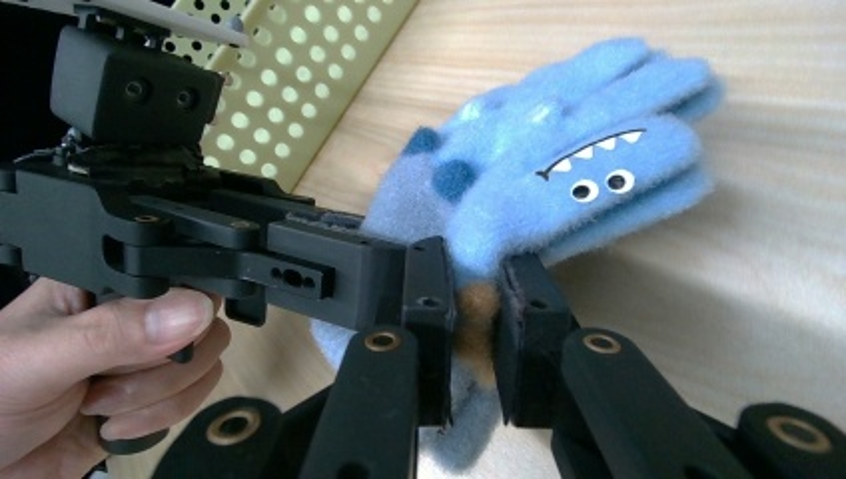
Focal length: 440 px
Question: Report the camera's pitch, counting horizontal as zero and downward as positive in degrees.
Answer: 45°.

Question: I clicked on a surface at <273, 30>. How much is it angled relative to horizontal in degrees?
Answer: 85°.

